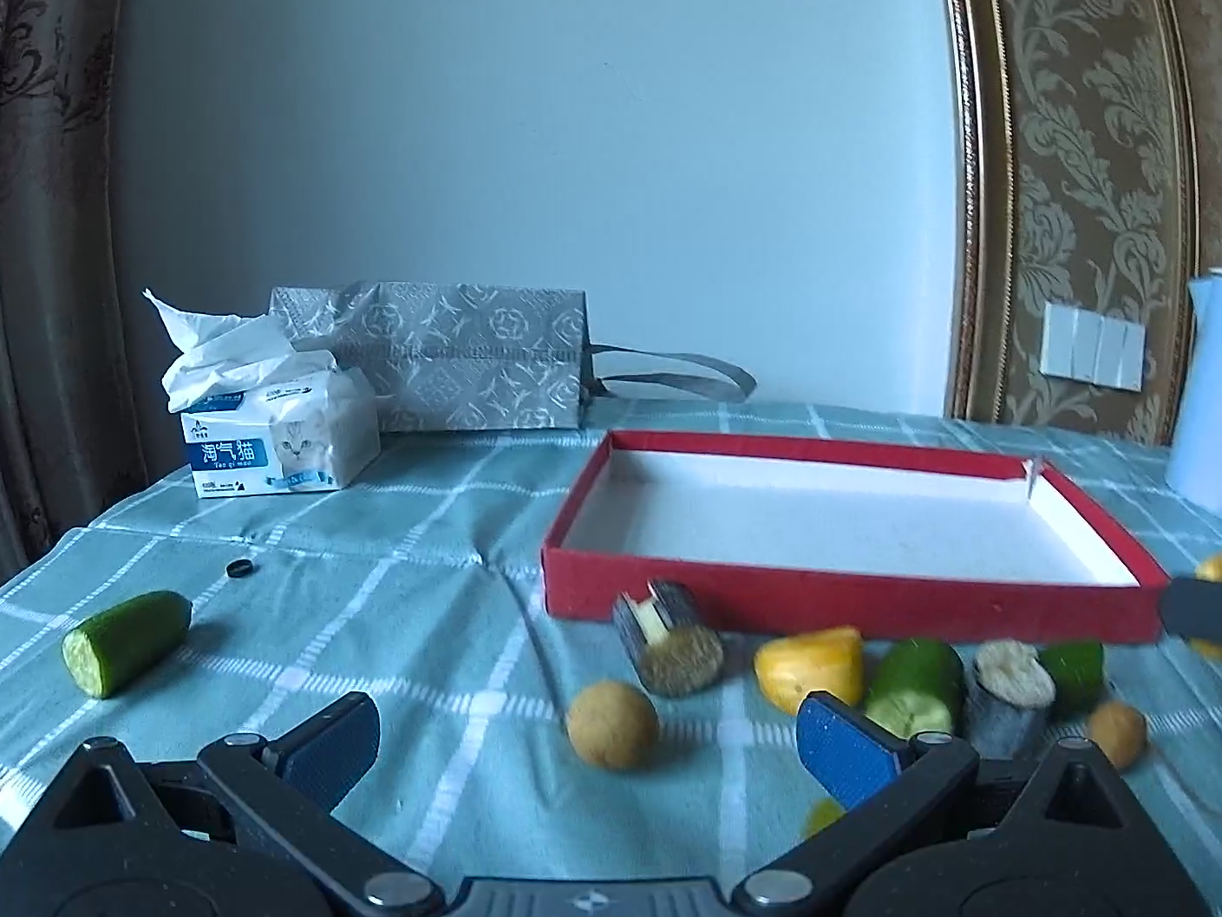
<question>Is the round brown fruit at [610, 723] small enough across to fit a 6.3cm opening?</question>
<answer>yep</answer>
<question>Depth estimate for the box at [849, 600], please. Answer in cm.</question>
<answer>about 25.3cm</answer>
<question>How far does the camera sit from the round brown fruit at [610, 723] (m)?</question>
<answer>about 0.196m</answer>
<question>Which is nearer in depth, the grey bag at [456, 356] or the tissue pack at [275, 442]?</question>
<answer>the tissue pack</answer>
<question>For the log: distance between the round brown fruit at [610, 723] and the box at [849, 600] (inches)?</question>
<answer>about 4.7in</answer>
